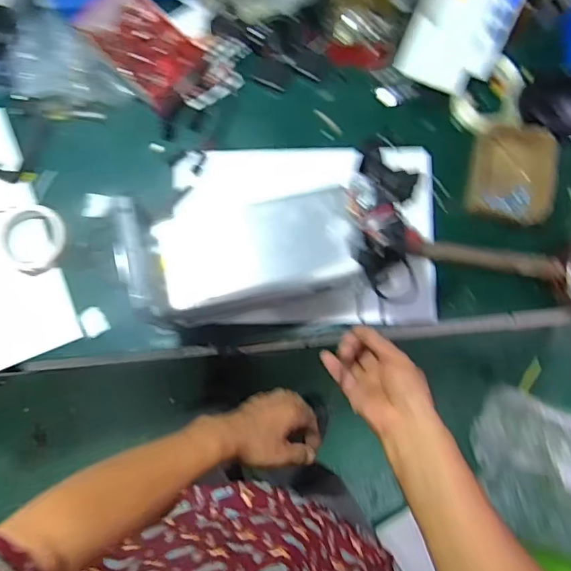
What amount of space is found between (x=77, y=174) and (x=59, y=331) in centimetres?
24.6

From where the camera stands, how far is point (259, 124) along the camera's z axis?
0.794 m

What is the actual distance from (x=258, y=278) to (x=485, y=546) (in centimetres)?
51.7

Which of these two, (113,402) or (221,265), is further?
(113,402)

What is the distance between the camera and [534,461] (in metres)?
1.207

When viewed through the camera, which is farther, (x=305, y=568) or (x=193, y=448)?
(x=193, y=448)

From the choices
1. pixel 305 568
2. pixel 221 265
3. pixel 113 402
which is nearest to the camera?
pixel 305 568

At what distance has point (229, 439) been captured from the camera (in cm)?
52.2

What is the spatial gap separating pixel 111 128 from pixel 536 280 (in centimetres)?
68.9

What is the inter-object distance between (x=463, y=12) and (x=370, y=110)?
198 millimetres

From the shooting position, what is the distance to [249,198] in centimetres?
79.2

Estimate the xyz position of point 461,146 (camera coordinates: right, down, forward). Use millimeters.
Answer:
(277, -218, 777)

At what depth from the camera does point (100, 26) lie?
77.0 centimetres

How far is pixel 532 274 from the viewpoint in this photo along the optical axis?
73.8 centimetres

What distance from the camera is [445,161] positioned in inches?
30.71

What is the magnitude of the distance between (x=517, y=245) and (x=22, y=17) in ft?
2.689

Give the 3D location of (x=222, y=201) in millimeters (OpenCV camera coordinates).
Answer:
(-101, -136, 796)

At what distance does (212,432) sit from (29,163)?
0.546 meters

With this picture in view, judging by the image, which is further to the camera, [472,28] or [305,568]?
[472,28]

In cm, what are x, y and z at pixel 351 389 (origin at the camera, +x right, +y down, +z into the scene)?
(7.5, 11.8, 56.4)

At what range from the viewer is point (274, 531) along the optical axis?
363 millimetres

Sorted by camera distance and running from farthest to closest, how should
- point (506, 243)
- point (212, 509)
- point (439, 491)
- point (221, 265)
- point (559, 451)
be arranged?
point (559, 451), point (221, 265), point (506, 243), point (439, 491), point (212, 509)

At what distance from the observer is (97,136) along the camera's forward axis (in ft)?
2.531
